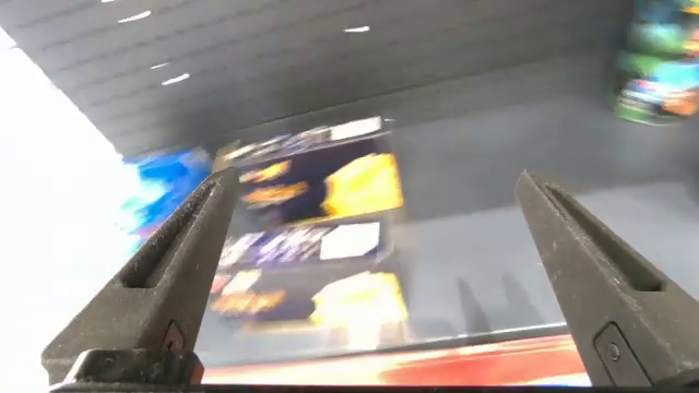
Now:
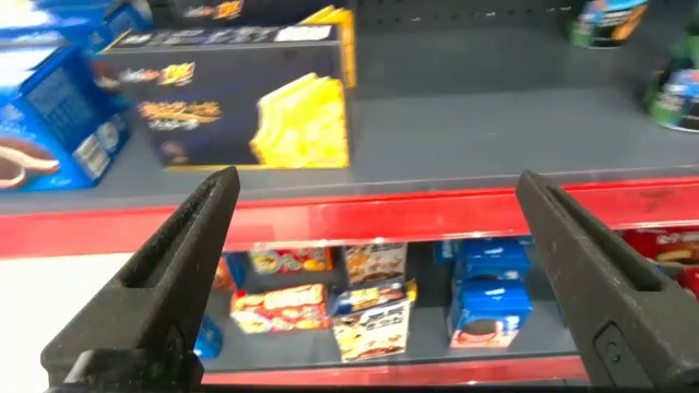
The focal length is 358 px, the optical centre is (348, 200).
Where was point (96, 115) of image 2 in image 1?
hidden
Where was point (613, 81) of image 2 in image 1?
[674, 170]
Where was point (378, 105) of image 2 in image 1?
[425, 226]
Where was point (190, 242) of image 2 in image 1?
on the gripper
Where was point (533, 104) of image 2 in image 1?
hidden
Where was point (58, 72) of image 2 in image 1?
hidden
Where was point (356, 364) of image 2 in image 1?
out of view
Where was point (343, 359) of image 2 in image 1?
out of view
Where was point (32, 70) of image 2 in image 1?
hidden
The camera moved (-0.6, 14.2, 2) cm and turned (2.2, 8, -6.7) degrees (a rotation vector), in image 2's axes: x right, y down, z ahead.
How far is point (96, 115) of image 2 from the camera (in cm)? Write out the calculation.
Match in image 1: hidden, so can't triangulate
Estimated depth: about 29.7 cm
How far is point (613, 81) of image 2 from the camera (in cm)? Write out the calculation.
Match in image 1: (674, 170)
Lens distortion: small
With the camera's turn undone = (674, 170) rotated by (-2.2, -8, 6.7) degrees = (593, 218)
Disparity in y = 218 - 81 = 137 px
Pixels from centre = 218 - 200 = 18 px
Depth = (focal length * move down - pixels from centre * move ahead) / disparity = (358 * 14.2 - 18 * 2) / 137 = (5083.6 - 36) / 137 = 5047.6 / 137 = 36.8 cm
